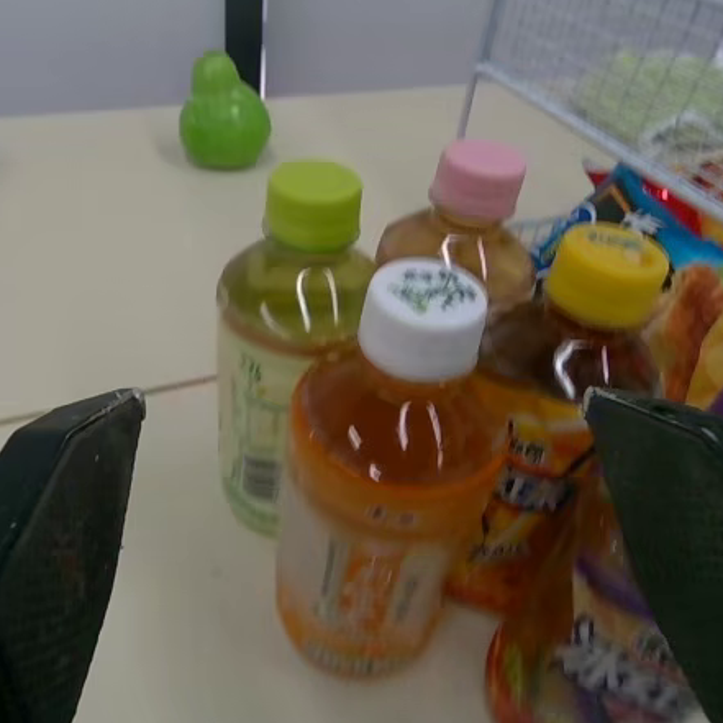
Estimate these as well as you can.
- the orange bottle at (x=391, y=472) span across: 56 millimeters
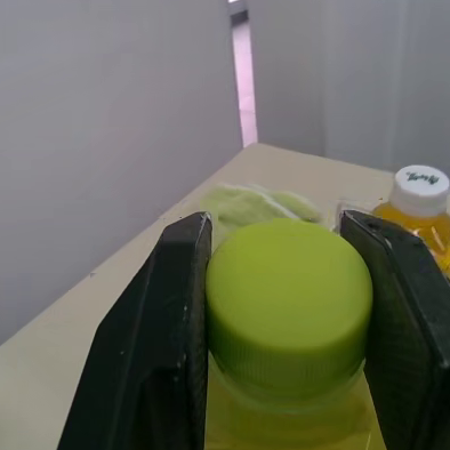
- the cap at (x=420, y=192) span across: 29 millimeters
